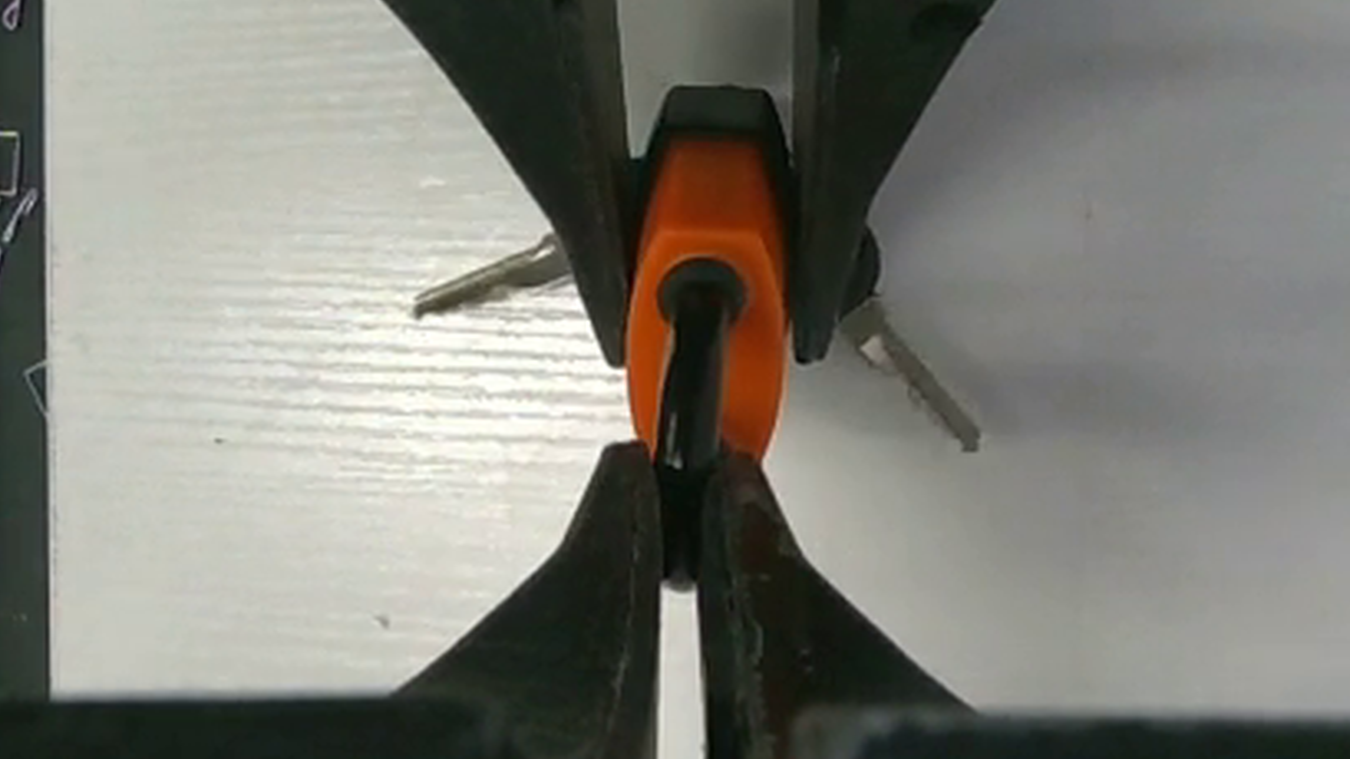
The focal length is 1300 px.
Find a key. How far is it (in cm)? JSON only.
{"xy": [869, 331], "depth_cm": 22.1}
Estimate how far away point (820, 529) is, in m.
0.224
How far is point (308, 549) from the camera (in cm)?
23.9
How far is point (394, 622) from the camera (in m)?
0.237
